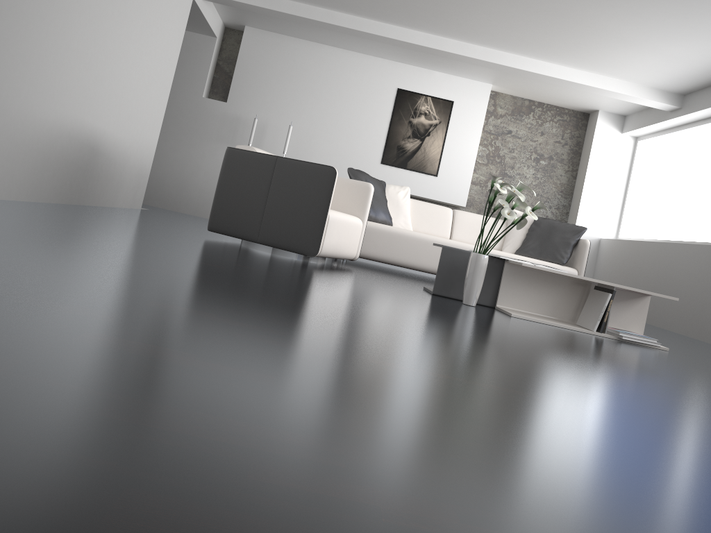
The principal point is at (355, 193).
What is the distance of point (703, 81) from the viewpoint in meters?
6.12

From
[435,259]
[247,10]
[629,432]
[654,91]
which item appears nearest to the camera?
[629,432]

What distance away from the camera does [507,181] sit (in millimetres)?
8147

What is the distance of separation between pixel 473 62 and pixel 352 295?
181 inches

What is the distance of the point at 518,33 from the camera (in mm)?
5973

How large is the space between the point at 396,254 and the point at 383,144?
2.77 m

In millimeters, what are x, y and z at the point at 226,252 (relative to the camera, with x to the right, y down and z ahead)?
(-734, 337, 3482)

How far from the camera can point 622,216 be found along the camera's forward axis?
7.88 metres

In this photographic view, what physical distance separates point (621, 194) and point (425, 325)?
21.3 feet

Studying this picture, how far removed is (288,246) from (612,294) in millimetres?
2015

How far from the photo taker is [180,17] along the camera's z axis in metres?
6.08

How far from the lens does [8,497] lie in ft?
1.75

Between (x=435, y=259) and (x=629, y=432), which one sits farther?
(x=435, y=259)

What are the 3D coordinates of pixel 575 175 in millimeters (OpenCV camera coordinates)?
(2957, -231, 8199)

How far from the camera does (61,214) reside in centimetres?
347

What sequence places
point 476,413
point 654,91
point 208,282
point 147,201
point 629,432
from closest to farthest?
point 476,413
point 629,432
point 208,282
point 654,91
point 147,201

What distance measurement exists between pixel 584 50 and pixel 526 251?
6.82 feet

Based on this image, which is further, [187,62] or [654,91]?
[187,62]

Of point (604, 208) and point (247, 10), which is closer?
point (247, 10)

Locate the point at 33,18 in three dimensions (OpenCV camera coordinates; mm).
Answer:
(-1820, -989, 3458)

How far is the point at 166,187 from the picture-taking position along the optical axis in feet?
25.1

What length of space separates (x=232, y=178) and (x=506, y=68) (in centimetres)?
368

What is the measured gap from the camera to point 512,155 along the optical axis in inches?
322
